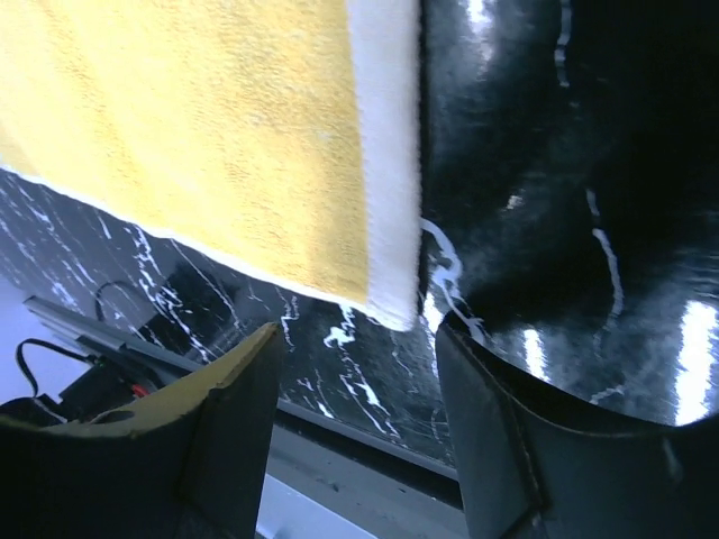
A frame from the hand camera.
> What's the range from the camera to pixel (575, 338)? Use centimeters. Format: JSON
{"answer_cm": 12.0}
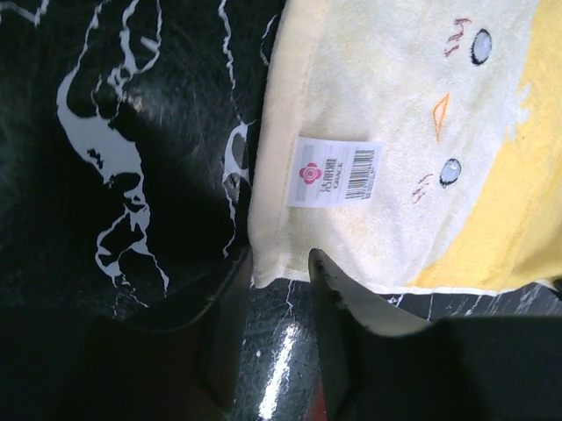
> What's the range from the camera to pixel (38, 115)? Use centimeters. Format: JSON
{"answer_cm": 9.4}
